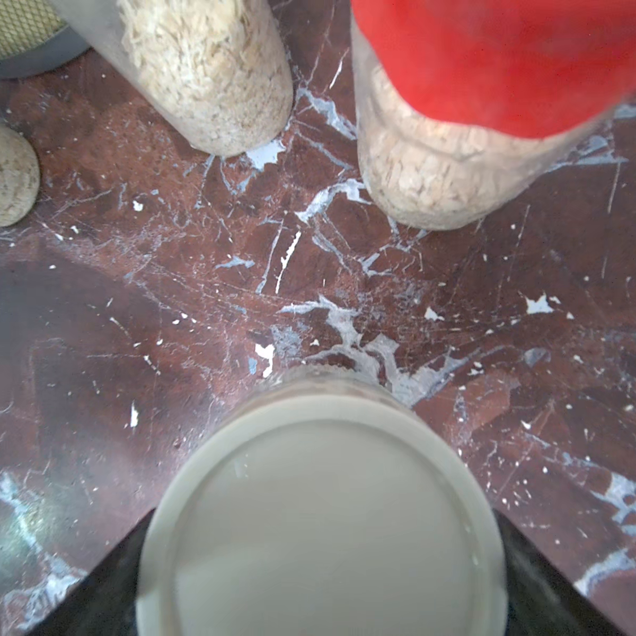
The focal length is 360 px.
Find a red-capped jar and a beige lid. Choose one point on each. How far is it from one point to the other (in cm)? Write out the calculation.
Red-capped jar: at (486, 82), depth ~ 6.6 cm
Beige lid: at (323, 526), depth ~ 7.8 cm
Difference across the image ~ 8.8 cm
Depth difference = 7.8 - 6.6 = 1.2 cm
Distance = sqrt(difference across the image**2 + depth difference**2) = sqrt(8.8**2 + 1.2**2) = 8.9 cm
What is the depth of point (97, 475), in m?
0.214
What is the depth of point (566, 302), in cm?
17.2
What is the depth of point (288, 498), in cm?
7.8
